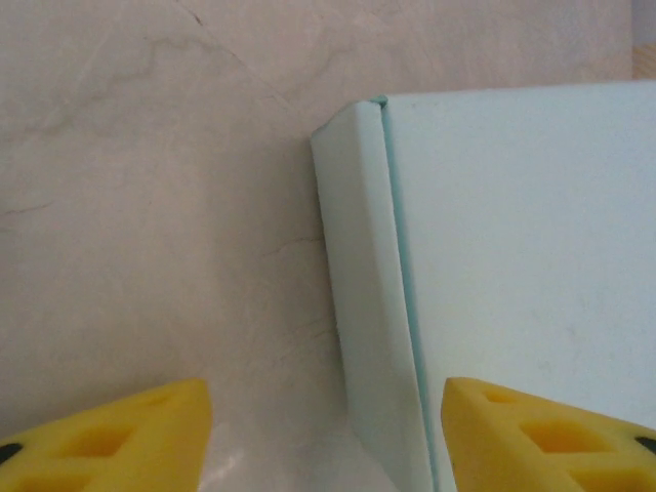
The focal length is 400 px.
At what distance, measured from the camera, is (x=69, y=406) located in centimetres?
8.3

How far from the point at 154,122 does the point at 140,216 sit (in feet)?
0.075

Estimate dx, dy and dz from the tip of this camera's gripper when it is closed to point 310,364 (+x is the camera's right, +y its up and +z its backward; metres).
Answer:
(-0.005, -0.002, -0.036)

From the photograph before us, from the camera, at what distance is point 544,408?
0.239 feet

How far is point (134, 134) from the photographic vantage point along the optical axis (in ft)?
0.303

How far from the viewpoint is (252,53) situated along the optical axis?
0.114 metres

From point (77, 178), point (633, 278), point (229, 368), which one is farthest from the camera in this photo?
point (633, 278)

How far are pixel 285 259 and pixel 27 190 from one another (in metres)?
0.066

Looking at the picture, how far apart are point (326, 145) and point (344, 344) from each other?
0.063 m

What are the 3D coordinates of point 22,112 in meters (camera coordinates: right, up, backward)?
(-0.059, 0.026, -0.078)

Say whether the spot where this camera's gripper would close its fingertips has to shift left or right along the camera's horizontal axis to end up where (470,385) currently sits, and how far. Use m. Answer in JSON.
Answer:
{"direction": "right", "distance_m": 0.030}

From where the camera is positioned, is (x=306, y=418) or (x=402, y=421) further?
(x=306, y=418)

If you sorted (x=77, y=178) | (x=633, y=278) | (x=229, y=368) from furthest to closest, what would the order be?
(x=633, y=278), (x=229, y=368), (x=77, y=178)

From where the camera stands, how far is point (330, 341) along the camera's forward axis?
0.136 m

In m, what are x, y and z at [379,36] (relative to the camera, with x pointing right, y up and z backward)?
(0.022, 0.081, -0.154)

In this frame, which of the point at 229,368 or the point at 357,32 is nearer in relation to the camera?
the point at 229,368

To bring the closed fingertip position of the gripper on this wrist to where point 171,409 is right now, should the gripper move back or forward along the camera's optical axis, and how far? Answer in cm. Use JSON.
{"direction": "back", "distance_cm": 1.8}

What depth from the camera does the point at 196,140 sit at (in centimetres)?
10.3

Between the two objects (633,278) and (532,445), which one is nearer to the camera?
(532,445)

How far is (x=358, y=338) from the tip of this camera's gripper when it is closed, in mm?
29

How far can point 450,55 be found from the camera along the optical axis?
19.1cm

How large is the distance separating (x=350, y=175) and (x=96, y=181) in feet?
0.195

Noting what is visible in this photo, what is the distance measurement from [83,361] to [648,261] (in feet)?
0.549

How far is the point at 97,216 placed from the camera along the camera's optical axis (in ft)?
0.286

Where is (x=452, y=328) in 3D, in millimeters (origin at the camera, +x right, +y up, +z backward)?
(34, -21, -104)

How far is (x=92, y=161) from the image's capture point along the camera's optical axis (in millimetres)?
86
